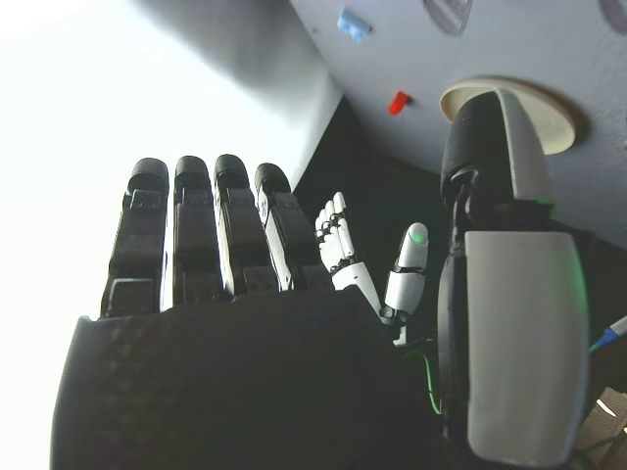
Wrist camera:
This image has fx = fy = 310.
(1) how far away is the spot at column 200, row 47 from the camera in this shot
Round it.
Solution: 34 centimeters
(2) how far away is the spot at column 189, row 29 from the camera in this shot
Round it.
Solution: 32 centimeters
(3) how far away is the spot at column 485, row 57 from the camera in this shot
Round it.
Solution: 28 centimeters
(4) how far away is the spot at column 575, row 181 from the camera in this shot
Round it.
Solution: 42 centimeters
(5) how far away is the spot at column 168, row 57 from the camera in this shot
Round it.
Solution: 33 centimeters
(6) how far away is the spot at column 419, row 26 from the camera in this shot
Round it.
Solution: 28 centimeters
